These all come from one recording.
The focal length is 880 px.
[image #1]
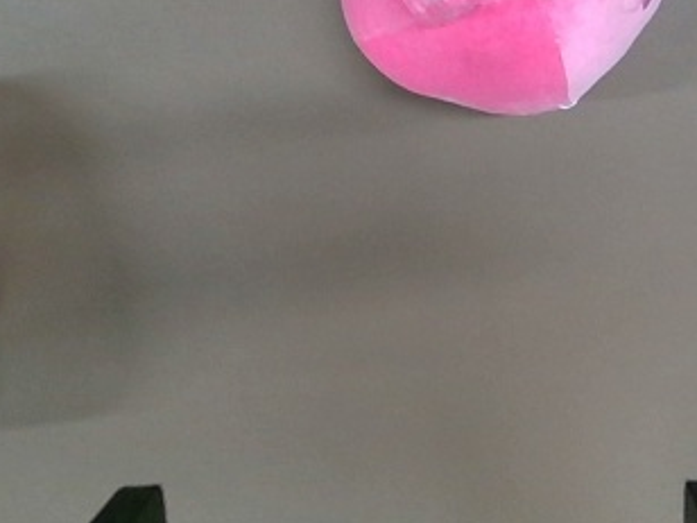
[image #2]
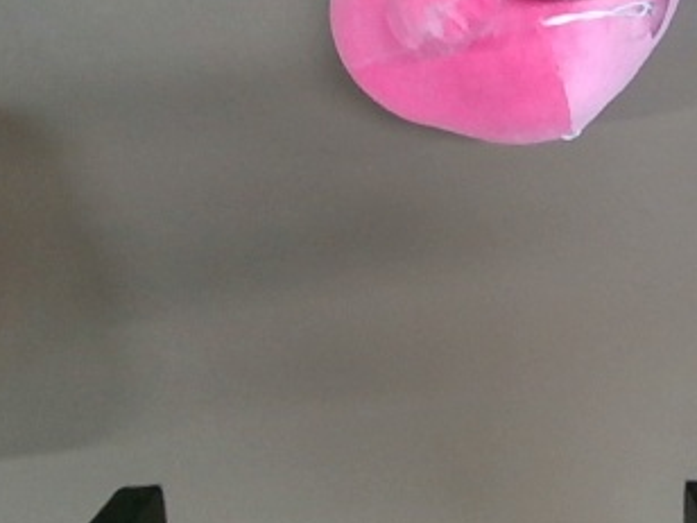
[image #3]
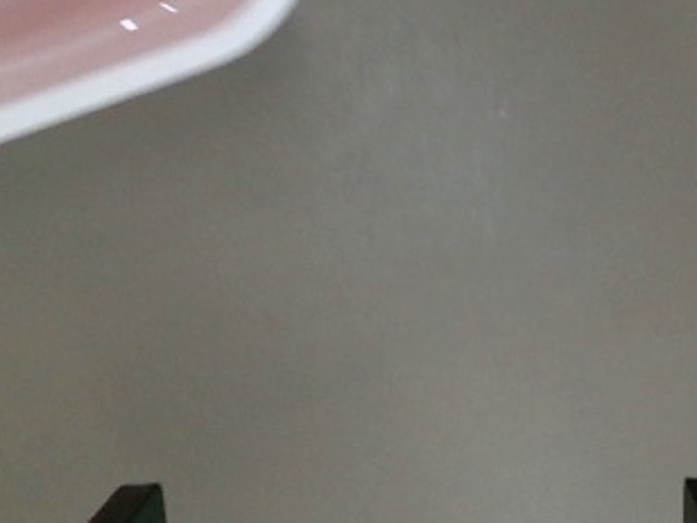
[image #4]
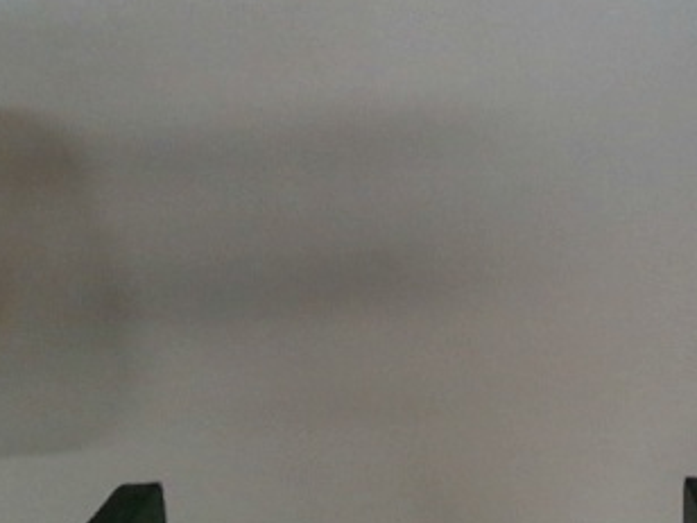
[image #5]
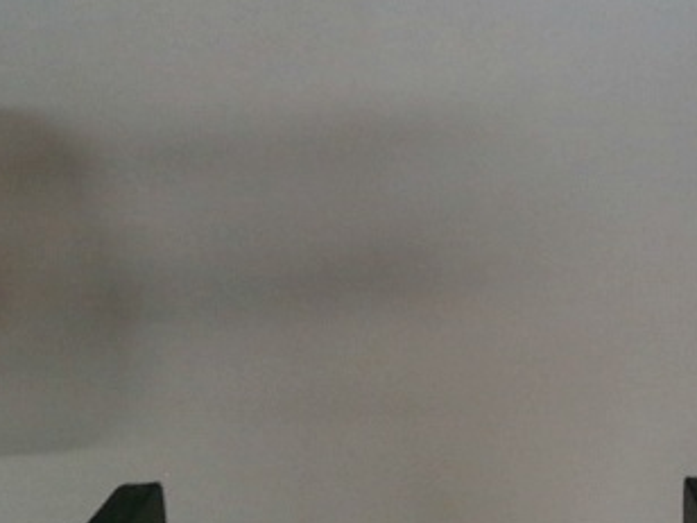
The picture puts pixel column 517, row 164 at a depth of 0.585 metres.
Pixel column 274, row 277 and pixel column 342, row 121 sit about 0.124 metres from each other.
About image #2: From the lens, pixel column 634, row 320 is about 0.567 metres away.
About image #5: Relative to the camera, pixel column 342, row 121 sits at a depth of 0.598 metres.
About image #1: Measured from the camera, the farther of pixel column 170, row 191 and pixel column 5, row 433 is pixel column 5, row 433.
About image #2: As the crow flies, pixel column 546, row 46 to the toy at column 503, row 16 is 0.025 metres.
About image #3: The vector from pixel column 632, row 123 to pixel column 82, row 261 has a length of 0.341 metres.
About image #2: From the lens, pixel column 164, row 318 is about 0.629 metres away.
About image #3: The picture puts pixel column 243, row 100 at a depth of 0.491 metres.
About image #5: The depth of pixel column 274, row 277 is 0.641 metres.
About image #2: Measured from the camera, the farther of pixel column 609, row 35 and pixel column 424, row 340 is pixel column 424, row 340.
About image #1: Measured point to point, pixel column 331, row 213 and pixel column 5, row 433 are 0.313 metres apart.
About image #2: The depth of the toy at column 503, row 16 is 0.362 metres.
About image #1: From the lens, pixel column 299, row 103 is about 0.584 metres away.
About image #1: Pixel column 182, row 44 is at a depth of 0.585 metres.
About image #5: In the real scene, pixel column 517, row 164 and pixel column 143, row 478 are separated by 0.372 metres, point to point.
